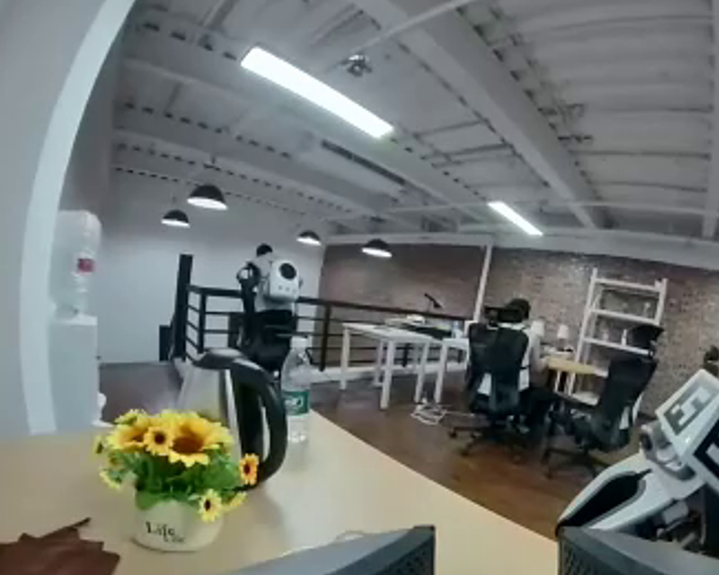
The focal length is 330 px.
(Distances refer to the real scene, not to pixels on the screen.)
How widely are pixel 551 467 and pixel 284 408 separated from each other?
2414 millimetres

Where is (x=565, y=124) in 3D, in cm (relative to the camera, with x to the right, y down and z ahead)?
(173.2, -162.7, 267.8)

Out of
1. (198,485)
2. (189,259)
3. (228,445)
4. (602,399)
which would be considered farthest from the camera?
(189,259)

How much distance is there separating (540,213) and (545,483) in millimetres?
3935

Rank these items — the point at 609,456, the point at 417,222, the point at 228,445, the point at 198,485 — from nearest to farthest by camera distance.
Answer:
the point at 198,485 → the point at 228,445 → the point at 609,456 → the point at 417,222

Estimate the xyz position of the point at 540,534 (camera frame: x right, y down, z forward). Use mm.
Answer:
(864, 1279, 1237)

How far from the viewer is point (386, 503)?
1.641 feet

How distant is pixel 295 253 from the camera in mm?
6279

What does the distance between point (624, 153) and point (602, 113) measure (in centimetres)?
64.9

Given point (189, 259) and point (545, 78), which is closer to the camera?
point (545, 78)

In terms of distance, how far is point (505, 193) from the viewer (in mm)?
4482

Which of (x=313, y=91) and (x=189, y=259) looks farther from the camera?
(x=189, y=259)

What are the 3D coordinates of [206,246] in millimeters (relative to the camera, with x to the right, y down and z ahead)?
(-2442, -699, 5697)

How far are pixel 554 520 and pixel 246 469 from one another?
186.0 cm

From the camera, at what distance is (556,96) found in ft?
7.81

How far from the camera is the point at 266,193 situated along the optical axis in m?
5.92

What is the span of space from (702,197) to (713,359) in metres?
2.06

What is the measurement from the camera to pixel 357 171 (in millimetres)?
4719

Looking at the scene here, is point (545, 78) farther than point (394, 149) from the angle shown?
No

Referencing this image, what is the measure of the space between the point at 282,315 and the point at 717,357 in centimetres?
496.1

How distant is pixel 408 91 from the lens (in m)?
3.06

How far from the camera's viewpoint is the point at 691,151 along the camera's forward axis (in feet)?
6.69

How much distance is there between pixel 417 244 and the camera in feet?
17.91
